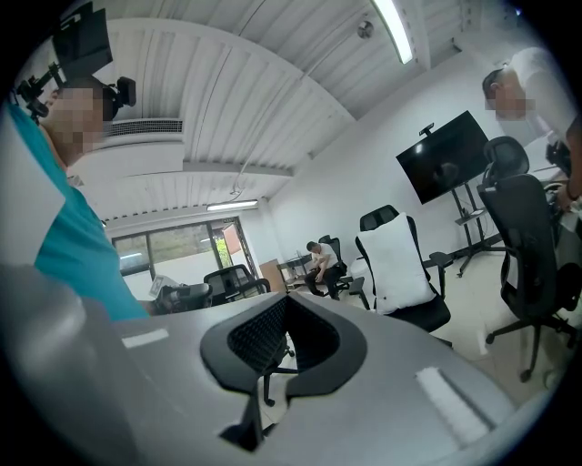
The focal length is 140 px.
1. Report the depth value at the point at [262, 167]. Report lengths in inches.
About 107.8 in
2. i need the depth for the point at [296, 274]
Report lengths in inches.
About 139.7 in
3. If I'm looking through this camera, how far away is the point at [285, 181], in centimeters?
About 352.3 cm
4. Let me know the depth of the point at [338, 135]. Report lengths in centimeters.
About 228.2 cm
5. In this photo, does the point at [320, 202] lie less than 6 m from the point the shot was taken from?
Yes
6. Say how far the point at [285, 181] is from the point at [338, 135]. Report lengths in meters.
About 1.736 m
